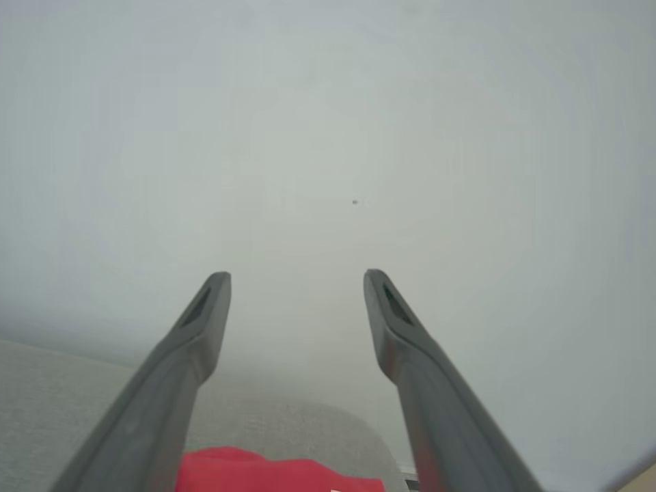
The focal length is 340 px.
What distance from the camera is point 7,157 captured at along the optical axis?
335 mm

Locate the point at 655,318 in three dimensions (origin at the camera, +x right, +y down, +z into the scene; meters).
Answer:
(0.494, 0.110, 0.504)

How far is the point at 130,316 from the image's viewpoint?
422 millimetres

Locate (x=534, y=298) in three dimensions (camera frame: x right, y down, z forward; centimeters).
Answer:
(28.7, 7.4, 47.3)

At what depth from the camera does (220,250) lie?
40.2 cm

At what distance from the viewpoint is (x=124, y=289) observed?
1.337ft

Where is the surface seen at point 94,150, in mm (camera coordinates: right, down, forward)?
(-248, -102, 344)

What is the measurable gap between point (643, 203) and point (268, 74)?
0.47 m

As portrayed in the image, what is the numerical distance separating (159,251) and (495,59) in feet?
1.37

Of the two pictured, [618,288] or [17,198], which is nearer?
[17,198]

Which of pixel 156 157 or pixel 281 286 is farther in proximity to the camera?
pixel 281 286

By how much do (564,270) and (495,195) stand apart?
156 mm

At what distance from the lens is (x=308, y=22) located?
32.5 cm

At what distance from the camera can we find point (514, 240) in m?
0.43

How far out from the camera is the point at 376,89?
1.160 ft

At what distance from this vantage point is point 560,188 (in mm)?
410

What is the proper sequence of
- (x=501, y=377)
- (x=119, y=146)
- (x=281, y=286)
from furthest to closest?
(x=501, y=377) → (x=281, y=286) → (x=119, y=146)

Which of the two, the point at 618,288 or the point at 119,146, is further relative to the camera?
the point at 618,288

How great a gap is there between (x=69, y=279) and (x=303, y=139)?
33.7 cm

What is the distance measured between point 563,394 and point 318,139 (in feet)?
1.90

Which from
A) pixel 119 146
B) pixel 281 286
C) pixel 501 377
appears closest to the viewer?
pixel 119 146

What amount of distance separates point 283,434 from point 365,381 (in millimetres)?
220

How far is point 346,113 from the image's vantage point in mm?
359
